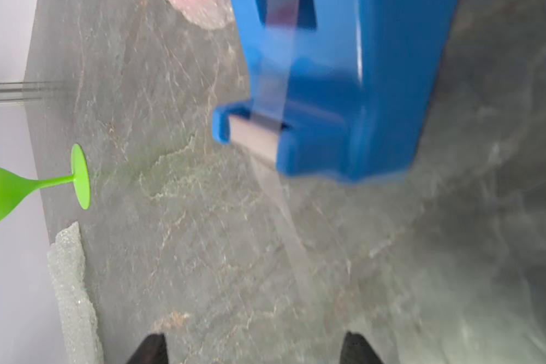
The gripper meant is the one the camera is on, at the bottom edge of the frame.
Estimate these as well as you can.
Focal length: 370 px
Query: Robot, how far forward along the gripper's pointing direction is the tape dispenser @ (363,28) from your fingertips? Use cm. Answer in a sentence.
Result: Along where the gripper points, the separation between its tips and the tape dispenser @ (363,28) is 2.3 cm.
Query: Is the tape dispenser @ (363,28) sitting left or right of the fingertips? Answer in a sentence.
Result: In this image, the tape dispenser @ (363,28) sits on the gripper's right.
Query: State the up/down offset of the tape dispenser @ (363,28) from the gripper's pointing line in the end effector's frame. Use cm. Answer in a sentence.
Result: From the hand camera's perspective, the tape dispenser @ (363,28) is offset from the gripper centerline by 7.4 cm up.
